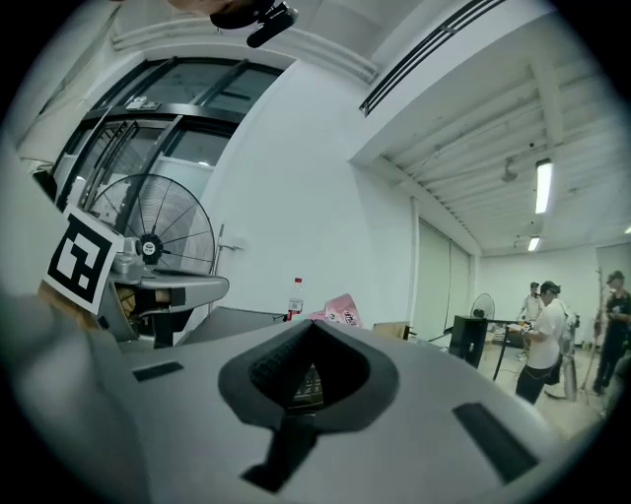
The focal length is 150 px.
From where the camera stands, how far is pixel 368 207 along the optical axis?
5.020ft

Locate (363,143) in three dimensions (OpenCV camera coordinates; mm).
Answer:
(472, -1063, 1277)

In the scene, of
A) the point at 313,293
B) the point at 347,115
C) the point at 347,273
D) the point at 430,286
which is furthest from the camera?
the point at 430,286

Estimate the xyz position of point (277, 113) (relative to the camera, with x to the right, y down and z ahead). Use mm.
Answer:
(-413, -1438, 1230)

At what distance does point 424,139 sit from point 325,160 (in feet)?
3.752

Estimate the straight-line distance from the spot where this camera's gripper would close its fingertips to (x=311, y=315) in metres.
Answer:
0.478

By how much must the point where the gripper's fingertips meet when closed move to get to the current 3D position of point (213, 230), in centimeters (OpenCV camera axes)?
(-72.5, -17.9, 82.4)

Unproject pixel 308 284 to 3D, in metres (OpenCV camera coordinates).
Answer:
(-0.067, 0.293, 1.166)

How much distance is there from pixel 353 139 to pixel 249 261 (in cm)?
170.0

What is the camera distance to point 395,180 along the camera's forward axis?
172.1cm

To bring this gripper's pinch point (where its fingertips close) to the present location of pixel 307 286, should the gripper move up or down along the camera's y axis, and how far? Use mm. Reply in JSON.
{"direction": "down", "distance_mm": 254}

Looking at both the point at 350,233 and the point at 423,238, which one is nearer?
the point at 350,233

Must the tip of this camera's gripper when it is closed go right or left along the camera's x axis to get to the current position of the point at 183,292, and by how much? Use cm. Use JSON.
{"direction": "left", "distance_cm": 11.3}

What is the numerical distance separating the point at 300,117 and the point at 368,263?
68.97 inches

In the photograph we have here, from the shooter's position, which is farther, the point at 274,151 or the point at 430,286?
the point at 430,286

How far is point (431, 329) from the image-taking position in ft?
6.815

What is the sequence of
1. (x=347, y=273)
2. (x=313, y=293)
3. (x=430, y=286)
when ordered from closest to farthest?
(x=313, y=293) < (x=347, y=273) < (x=430, y=286)

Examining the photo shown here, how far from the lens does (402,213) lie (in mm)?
1791

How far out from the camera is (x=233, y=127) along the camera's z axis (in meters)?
1.331

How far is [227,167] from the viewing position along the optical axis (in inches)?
39.60

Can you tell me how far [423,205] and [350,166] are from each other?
1.393 metres

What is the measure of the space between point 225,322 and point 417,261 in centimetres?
213.1

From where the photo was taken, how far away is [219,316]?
555mm

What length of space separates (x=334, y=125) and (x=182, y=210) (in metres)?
1.827

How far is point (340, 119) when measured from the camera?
5.152ft

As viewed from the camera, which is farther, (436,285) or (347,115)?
(436,285)

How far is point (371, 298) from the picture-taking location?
1.396m
